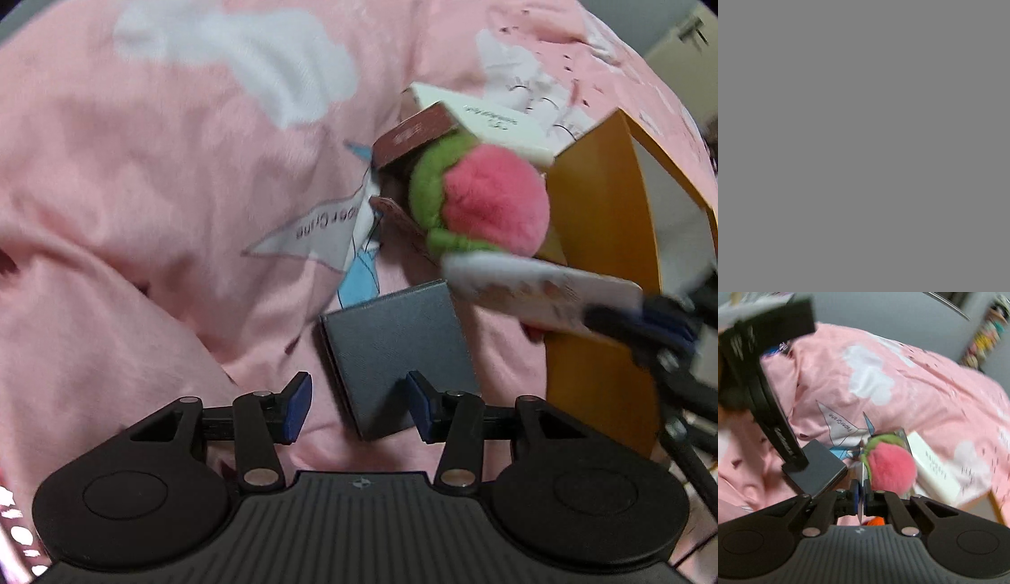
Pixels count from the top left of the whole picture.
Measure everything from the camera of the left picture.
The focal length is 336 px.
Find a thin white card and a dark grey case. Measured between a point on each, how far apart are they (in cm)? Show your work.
Thin white card: at (539, 292), depth ≈ 14.2 cm
Dark grey case: at (395, 346), depth ≈ 17.5 cm
Difference across the image ≈ 7.2 cm
Depth difference = 17.5 - 14.2 = 3.3 cm
Straight-line distance = sqrt(difference across the image^2 + depth difference^2) = sqrt(7.2^2 + 3.3^2) = 7.9 cm
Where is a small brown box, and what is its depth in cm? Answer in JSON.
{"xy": [413, 135], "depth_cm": 18.0}
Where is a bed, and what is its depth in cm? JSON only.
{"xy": [157, 203], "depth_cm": 9.3}
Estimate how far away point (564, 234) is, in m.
0.25
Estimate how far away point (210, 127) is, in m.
0.10
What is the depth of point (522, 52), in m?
0.28
